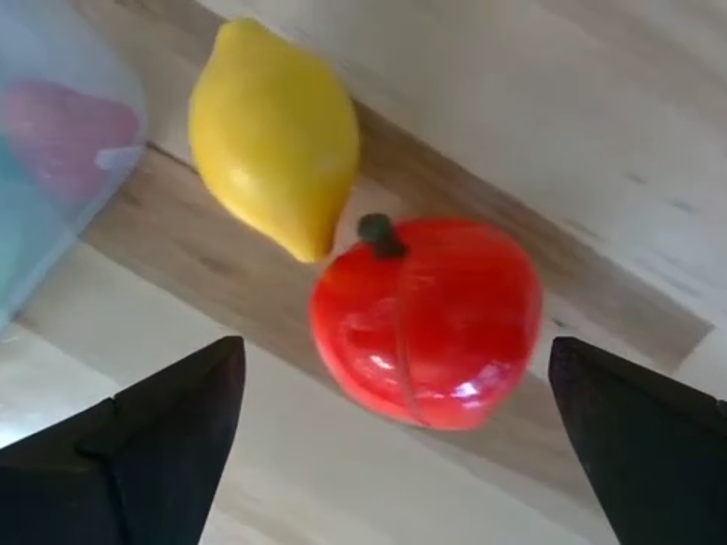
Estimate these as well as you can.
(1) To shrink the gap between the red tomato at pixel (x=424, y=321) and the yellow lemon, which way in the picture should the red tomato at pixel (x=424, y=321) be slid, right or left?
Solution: Left.
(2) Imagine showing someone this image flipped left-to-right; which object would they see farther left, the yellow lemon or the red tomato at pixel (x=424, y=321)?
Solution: The red tomato.
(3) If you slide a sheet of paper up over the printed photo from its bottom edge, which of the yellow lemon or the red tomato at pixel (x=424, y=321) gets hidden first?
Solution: The red tomato.
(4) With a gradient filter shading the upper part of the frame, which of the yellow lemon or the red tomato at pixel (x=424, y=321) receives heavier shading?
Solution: The yellow lemon.
